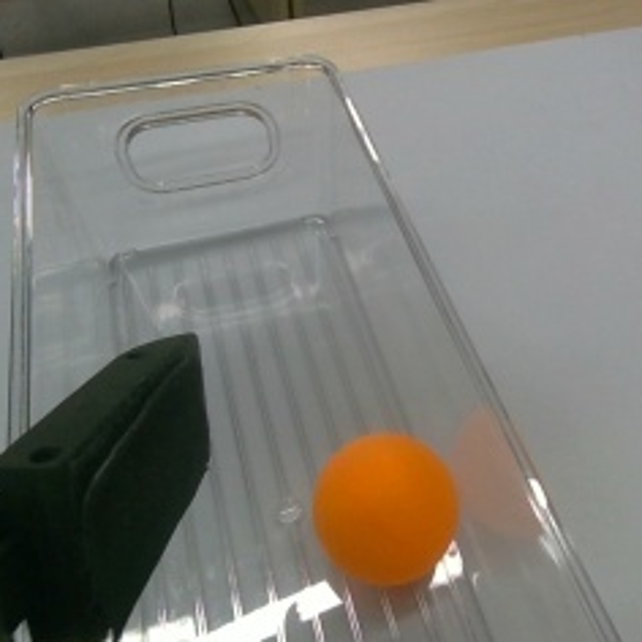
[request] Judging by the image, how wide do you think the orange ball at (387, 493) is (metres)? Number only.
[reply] 0.038
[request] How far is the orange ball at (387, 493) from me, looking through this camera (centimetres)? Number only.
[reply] 15.3
